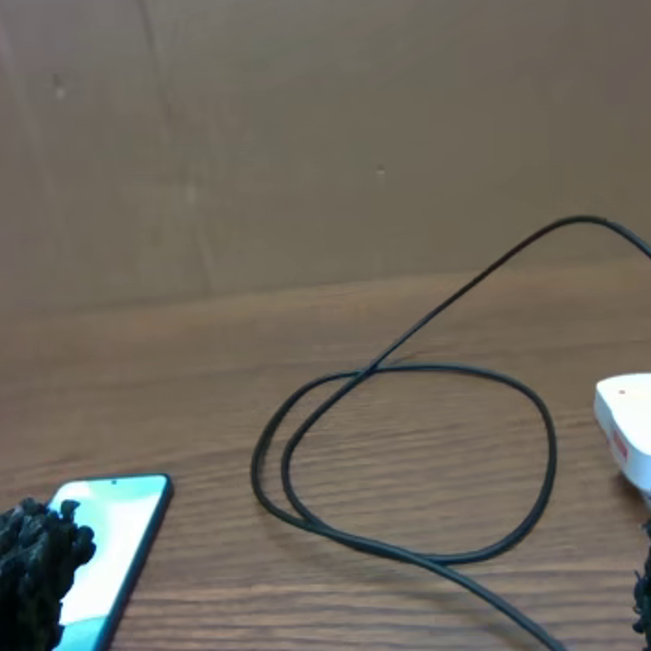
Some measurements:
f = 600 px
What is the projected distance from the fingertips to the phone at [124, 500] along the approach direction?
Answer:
Approx. 21.3 centimeters
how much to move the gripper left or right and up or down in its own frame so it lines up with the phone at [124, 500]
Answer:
Left: 14.8 centimeters, then down: 18.4 centimeters
